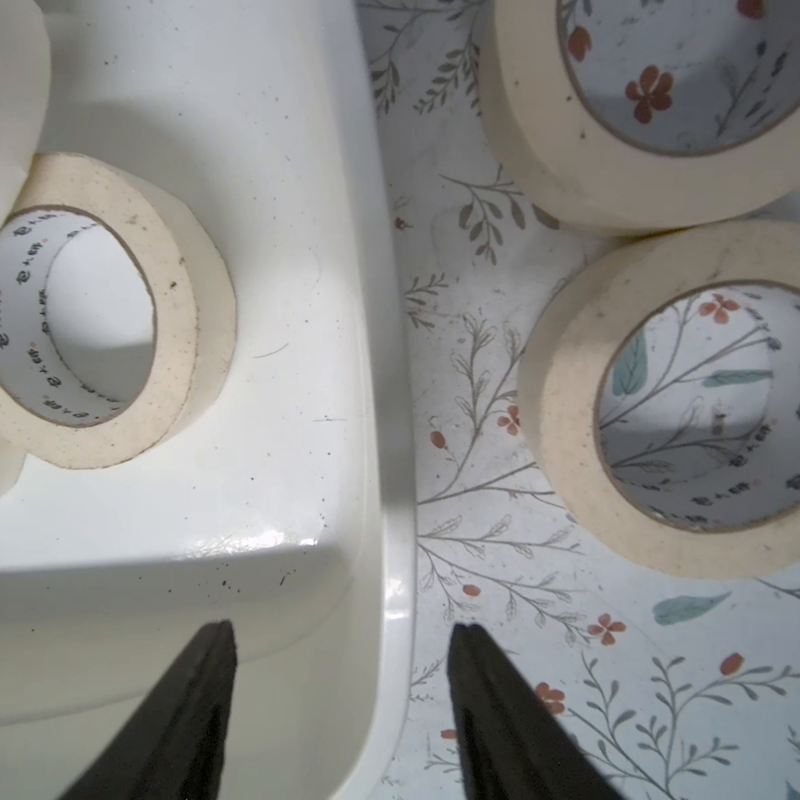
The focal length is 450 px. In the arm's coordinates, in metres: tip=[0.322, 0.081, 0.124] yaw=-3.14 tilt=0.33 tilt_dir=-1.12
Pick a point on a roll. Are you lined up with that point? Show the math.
Roll: pixel (723, 390)
Where the gripper would land: (365, 576)
Error right in the picture ≈ 0.136 m
Error up in the picture ≈ 0.038 m
Picture right, in the arm's axes = (cos(yaw), sin(yaw)) = (cos(-3.14), sin(-3.14)) = (-1.000, -0.002)
Picture up, in the arm's axes = (-sin(yaw), cos(yaw)) = (0.002, -1.000)
Move = error right * picture right + error up * picture up = 0.136 * (-1.000, -0.002) + 0.038 * (0.002, -1.000) = (-0.136, -0.038) m
Goal = tip + move = (0.322, 0.081) + (-0.136, -0.038) = (0.186, 0.043) m
Length of the move = sqrt((-0.136)^2 + (-0.038)^2) = 0.141 m
Lined up (within 0.02 m)? 0.141 >= 0.02, so no
